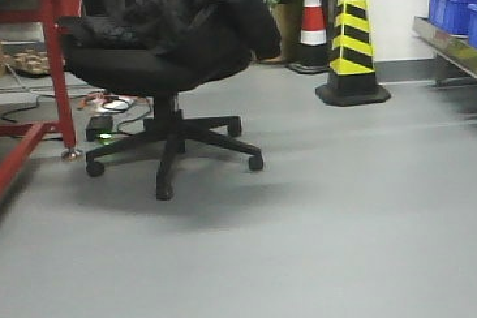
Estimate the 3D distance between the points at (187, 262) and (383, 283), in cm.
56.4
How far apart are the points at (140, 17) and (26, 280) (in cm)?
96.9
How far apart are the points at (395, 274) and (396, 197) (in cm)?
43.0
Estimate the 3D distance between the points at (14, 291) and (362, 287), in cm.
91.8
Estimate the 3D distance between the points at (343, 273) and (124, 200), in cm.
86.5
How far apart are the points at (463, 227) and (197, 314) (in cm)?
82.3
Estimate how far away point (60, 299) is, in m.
1.65
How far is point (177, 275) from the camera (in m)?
1.73
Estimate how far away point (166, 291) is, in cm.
169.4
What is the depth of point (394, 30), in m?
3.26
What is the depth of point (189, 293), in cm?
166.8
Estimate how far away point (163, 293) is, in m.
1.69
